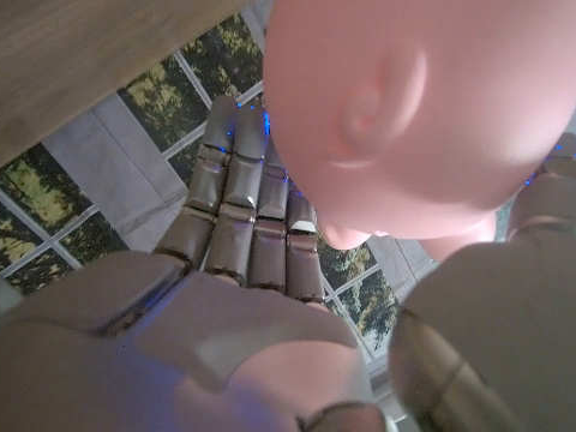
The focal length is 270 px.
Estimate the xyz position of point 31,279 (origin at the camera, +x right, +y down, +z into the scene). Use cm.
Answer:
(-46.8, 10.9, 53.9)

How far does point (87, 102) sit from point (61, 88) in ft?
0.236

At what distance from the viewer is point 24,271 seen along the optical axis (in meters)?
0.535

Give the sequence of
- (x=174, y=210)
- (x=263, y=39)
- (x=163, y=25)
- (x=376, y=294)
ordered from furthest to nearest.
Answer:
1. (x=376, y=294)
2. (x=174, y=210)
3. (x=263, y=39)
4. (x=163, y=25)

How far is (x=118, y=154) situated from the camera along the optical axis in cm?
48.7

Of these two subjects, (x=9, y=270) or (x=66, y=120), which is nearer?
(x=66, y=120)

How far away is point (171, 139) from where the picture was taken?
0.483 m

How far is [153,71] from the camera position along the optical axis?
45.6 centimetres

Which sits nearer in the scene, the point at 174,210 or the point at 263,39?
the point at 263,39

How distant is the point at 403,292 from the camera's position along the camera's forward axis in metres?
0.572

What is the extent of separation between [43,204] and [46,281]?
13.6 cm

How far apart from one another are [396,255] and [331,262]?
0.139 meters

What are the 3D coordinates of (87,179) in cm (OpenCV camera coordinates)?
(-34.1, -5.7, 49.8)

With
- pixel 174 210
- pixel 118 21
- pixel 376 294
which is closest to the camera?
pixel 118 21

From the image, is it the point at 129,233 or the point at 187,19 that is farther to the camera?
the point at 129,233

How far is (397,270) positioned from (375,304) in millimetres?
88

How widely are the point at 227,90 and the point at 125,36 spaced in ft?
0.506

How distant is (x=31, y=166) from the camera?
0.495 meters

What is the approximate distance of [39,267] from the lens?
53.6 cm

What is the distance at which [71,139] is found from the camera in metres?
0.482

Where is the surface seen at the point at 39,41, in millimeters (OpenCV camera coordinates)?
(-230, -150, 281)

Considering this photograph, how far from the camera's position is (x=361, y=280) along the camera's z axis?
22.29 inches

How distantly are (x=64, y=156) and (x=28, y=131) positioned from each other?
7.5cm
